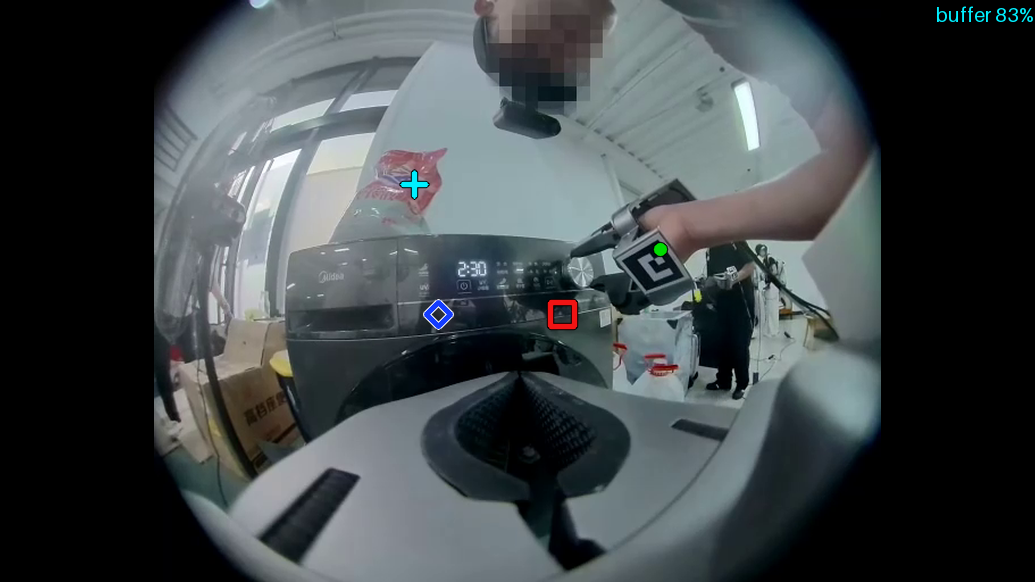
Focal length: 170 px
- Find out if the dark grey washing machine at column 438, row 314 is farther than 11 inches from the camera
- no
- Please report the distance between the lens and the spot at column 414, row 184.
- approximately 10.5 inches
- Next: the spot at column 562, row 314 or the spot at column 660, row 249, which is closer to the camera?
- the spot at column 660, row 249
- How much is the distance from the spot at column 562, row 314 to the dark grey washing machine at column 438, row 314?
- approximately 7.8 inches
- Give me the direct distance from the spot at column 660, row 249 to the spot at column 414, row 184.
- approximately 15.2 inches
